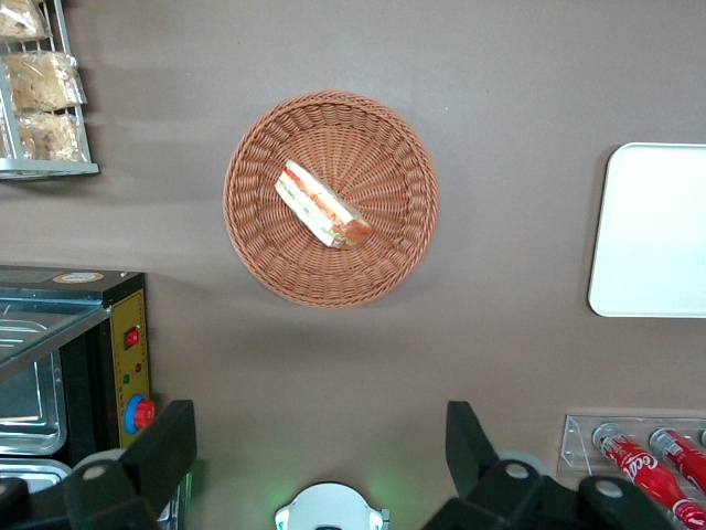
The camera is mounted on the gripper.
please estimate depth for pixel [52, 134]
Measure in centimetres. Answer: I'd estimate 56.4 cm.
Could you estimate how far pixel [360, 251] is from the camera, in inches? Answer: Roughly 25.2 in from the viewpoint.
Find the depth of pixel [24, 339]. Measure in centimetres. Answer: It's roughly 42.6 cm from the lens.
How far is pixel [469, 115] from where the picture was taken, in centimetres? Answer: The depth is 61.3 cm.
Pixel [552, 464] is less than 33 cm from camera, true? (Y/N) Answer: N.
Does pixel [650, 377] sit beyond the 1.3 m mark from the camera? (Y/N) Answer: N.
